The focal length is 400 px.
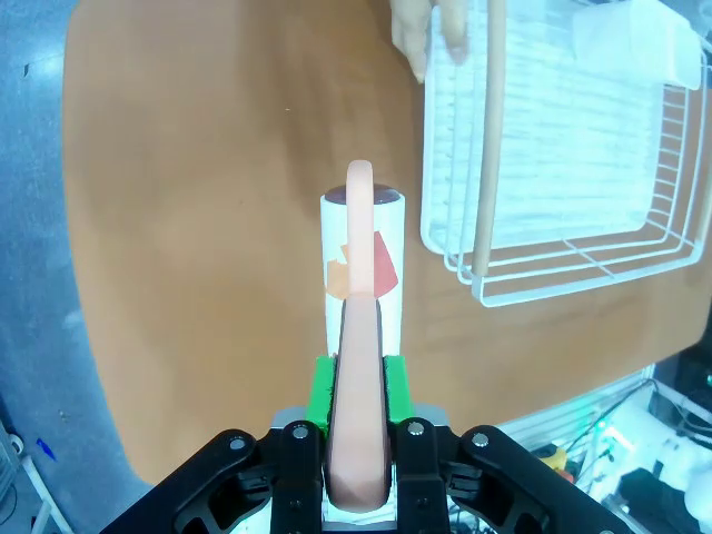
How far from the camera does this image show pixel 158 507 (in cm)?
7.1

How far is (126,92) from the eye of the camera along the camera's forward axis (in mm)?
330

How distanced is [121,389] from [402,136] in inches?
16.67

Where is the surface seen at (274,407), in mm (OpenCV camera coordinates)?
(-93, 154, 439)

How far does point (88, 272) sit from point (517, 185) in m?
0.50

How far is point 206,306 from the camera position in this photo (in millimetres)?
399

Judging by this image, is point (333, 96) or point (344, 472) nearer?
point (344, 472)

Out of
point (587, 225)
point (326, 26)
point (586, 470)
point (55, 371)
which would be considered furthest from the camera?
point (55, 371)

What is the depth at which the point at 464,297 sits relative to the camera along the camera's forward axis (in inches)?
18.96

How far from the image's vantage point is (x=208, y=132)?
0.36m

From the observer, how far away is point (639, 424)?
72.2 centimetres

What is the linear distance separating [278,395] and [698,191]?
2.824 ft

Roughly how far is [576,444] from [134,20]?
3.538 feet

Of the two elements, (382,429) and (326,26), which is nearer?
(382,429)

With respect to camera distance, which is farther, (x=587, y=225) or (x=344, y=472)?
(x=587, y=225)

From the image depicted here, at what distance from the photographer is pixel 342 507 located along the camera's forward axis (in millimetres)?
92

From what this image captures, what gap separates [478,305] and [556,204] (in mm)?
174

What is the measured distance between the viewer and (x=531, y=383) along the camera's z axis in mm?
549

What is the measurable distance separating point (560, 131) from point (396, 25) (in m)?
0.26

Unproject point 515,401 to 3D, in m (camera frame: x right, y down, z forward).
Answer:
(0.239, 0.190, 0.548)

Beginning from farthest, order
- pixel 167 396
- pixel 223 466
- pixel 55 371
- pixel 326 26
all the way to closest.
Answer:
pixel 55 371, pixel 167 396, pixel 326 26, pixel 223 466

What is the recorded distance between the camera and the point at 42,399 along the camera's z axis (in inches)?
39.88

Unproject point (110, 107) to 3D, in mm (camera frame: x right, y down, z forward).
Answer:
(-245, -166, 329)
